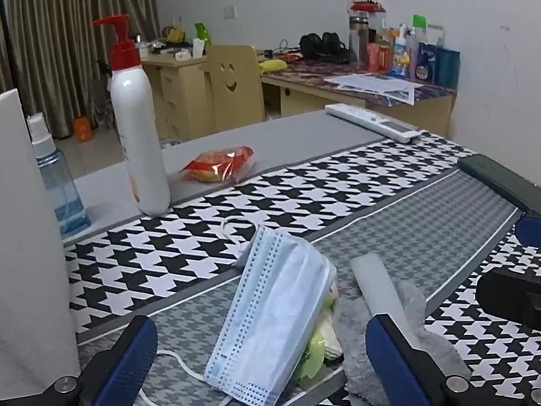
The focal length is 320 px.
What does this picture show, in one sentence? A gripper's view of household items on a houndstooth-patterned cloth in a room with cluttered desks at the back.
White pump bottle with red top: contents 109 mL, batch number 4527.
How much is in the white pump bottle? 109 mL
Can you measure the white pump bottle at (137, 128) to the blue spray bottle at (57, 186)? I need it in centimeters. 10.4
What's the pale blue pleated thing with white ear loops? A disposable face mask
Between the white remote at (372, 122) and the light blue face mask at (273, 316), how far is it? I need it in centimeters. 43.2
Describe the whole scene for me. A robot gripper's dark jaws reach in over a bed or table covered in grey fabric with a black-and-white houndstooth pattern. On it are a face mask, a white pump bottle with a red top, a clear bottle of blue liquid, a red packet and a few other items. Behind it are cluttered desks, a wooden chair with a smiley face cut-out and a curtain.
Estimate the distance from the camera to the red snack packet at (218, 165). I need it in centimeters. 35.4
